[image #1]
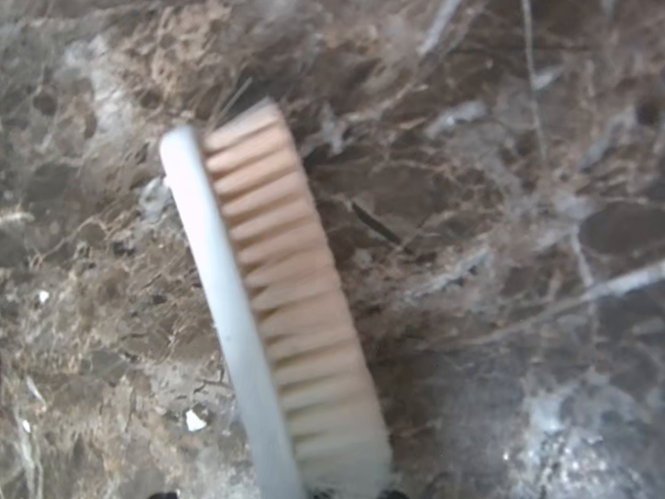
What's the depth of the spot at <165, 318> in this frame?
0.126 meters, roughly.

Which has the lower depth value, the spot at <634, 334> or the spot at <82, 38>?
The spot at <634, 334>, I think.

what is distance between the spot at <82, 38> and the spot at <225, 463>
Around 0.139 meters.

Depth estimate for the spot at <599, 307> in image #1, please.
Maybe 0.112 meters.

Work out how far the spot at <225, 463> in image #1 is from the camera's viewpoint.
Looks like 0.122 meters.

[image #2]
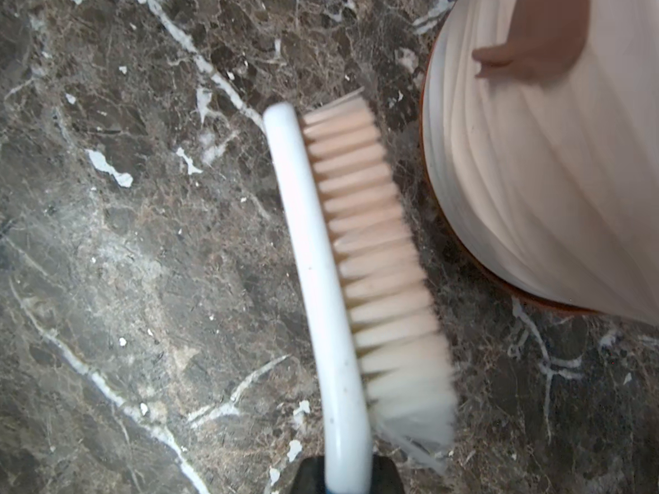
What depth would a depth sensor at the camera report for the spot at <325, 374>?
Looks like 0.081 meters.

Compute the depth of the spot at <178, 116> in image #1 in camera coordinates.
I'd estimate 0.127 meters.

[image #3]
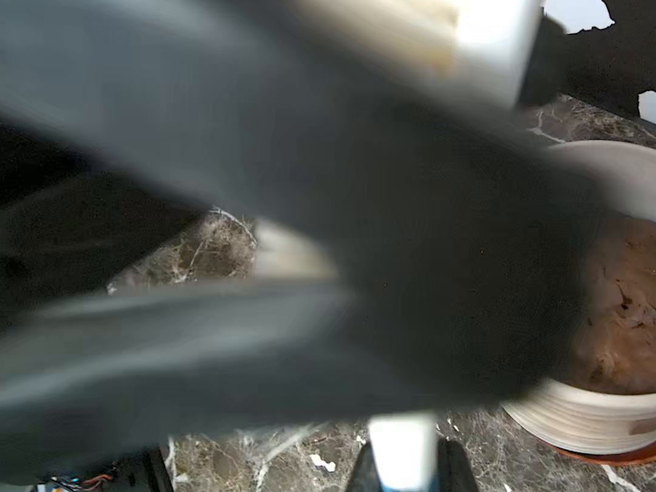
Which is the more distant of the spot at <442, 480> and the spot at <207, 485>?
Looks like the spot at <207, 485>.

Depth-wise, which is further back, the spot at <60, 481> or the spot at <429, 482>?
The spot at <60, 481>, I'd say.

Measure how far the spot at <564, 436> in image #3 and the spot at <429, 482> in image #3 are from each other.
My estimate is 0.282 meters.

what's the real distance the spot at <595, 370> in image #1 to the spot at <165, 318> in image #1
I get 0.119 meters.

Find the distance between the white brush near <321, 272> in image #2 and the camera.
The white brush near <321, 272> in image #2 sits about 0.085 meters away.

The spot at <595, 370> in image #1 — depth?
That's 0.112 meters.

